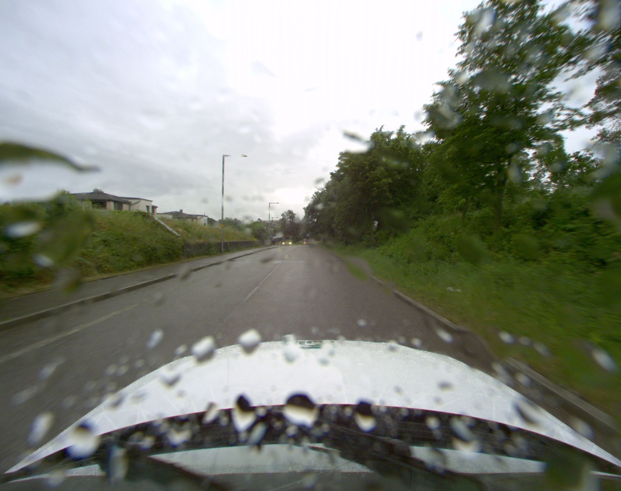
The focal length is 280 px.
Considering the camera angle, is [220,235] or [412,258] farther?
[220,235]

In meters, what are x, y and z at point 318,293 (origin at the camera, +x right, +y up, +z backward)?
(0.19, -1.19, -7.12)

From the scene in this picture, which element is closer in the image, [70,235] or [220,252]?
[70,235]

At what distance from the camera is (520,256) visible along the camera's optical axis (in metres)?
6.71

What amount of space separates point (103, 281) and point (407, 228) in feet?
63.6

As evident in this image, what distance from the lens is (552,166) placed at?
2097 cm

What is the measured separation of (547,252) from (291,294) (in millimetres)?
5724

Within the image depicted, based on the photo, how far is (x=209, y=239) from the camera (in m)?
21.0

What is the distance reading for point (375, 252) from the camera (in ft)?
54.2

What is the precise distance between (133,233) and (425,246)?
1276cm

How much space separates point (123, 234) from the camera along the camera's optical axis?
39.8ft

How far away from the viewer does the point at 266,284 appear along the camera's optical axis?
8.52m

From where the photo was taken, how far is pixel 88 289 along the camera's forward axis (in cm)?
747

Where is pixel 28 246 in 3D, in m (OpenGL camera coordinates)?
(-7.23, -0.01, -7.06)

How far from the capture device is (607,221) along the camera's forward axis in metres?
6.29

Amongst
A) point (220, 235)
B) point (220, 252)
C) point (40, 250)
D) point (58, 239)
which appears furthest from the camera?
point (220, 235)

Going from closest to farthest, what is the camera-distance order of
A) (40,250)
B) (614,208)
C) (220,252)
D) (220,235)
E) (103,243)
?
(614,208)
(40,250)
(103,243)
(220,252)
(220,235)

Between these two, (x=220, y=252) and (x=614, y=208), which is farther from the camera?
(x=220, y=252)

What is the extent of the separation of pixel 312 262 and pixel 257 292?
7944 millimetres

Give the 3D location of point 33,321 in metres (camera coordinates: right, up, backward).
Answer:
(-5.11, -1.37, -5.14)

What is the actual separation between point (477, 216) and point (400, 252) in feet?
11.2

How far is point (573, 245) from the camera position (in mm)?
5837

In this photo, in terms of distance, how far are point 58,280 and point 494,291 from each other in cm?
1110
